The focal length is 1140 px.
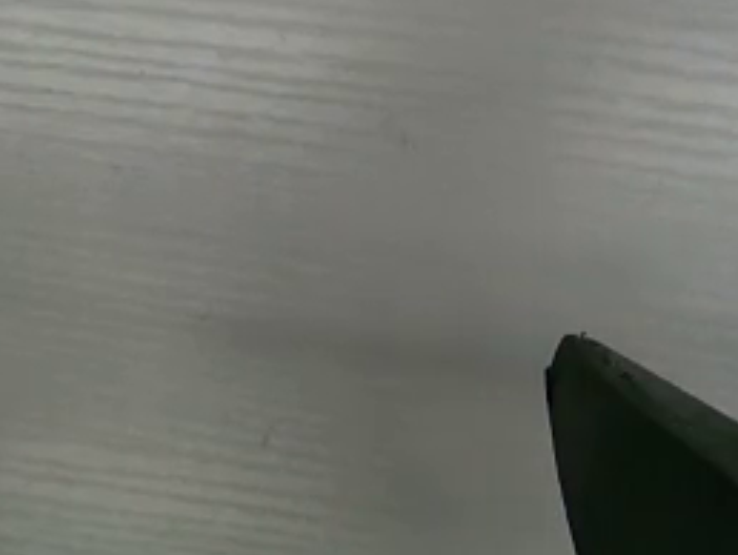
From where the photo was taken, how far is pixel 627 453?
12.3 centimetres

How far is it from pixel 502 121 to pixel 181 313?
0.074 meters

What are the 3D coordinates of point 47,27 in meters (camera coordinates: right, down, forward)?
(-0.066, -0.051, 0.225)

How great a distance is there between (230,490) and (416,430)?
0.132 ft

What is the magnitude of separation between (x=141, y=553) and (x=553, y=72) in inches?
5.03

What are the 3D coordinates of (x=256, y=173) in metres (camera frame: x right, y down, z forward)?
(-0.023, -0.021, 0.223)

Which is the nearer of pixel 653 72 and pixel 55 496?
pixel 653 72

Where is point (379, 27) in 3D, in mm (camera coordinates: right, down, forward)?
(2, -48, 217)

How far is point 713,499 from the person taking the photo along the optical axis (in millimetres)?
101

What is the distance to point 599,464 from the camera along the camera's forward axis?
0.134 m

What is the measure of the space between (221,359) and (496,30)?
84mm

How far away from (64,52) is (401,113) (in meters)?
0.070

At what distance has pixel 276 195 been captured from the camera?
22.3 cm

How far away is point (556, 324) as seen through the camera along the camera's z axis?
220 mm

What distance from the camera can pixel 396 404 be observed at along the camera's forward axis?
8.87 inches

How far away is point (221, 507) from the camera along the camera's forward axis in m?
0.232

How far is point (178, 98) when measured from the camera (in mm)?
223

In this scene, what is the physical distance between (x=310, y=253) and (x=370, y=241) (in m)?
0.012

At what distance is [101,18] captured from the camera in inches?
8.79
